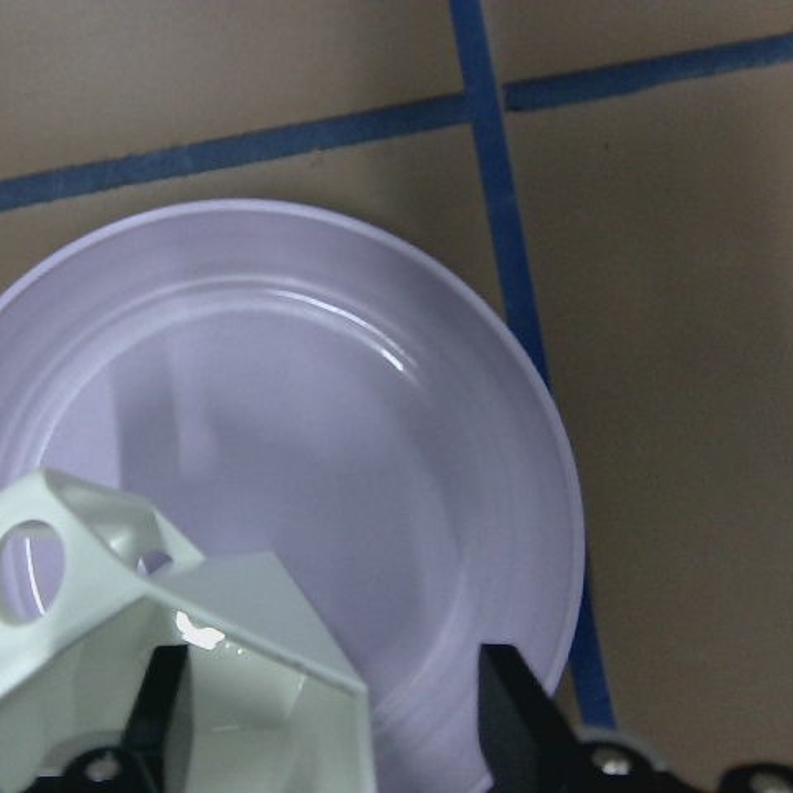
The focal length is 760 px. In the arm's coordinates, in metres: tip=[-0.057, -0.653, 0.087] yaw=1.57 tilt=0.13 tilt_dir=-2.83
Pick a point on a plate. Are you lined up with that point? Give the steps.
Plate: pixel (265, 367)
Going straight down, the gripper lands at: (332, 589)
Gap right in the picture ≈ -0.020 m
Gap up in the picture ≈ 0.070 m
Picture right, in the arm's axes = (cos(yaw), sin(yaw)) = (cos(1.57), sin(1.57)) = (0.001, 1.000)
Picture up, in the arm's axes = (-sin(yaw), cos(yaw)) = (-1.000, 0.001)
Move = gap right × picture right + gap up × picture up = -0.020 × (0.001, 1.000) + 0.070 × (-1.000, 0.001) = (-0.070, -0.020) m
Goal = tip + move = (-0.057, -0.653) + (-0.070, -0.020) = (-0.127, -0.673) m
Distance to move = √((-0.070)² + (-0.020)²) = 0.073 m
Lined up (within 0.02 m)? 0.073 ≥ 0.02, so no
